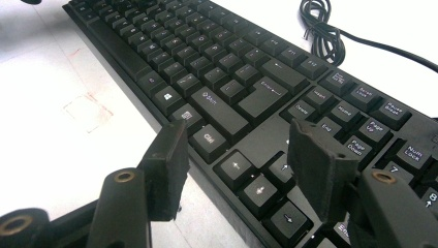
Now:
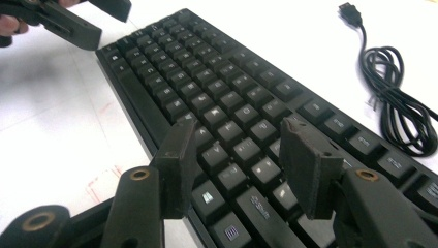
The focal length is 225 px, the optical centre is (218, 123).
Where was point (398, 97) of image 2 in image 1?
[324, 28]
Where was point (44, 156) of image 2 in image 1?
[18, 91]
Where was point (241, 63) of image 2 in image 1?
[198, 8]
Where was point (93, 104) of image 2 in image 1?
[63, 50]
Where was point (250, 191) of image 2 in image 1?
[202, 89]
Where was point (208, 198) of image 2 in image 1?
[168, 97]
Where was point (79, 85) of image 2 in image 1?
[47, 36]
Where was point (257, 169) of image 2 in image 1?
[208, 75]
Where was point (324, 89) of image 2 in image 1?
[270, 30]
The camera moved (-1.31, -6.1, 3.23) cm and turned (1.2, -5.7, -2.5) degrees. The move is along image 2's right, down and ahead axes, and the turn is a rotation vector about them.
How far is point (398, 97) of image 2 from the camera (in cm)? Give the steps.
Same point in image 1: (324, 28)
Lens distortion: small
Without the rotation = (324, 28) rotated by (-1.2, 5.7, 2.5) degrees = (356, 34)
Parallax in y = 34 - 97 = -63 px
Pixels from centre = 34 - 123 = -89 px
Depth = (focal length * move down - pixels from centre * move ahead) / parallax = (225 * (-6.1) - (-89) * 3.23) / (-63) = (-1372.5 - (-287.47)) / (-63) = -1085.03 / (-63) = 17.2 cm
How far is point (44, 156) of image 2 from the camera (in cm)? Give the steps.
Same point in image 1: (18, 91)
Lens distortion: small
Without the rotation = (18, 91) rotated by (-1.2, 5.7, 2.5) degrees = (57, 91)
Parallax in y = 91 - 156 = -65 px
Pixels from centre = 91 - 123 = -32 px
Depth = (focal length * move down - pixels from centre * move ahead) / parallax = (225 * (-6.1) - (-32) * 3.23) / (-65) = (-1372.5 - (-103.36)) / (-65) = -1269.14 / (-65) = 19.5 cm
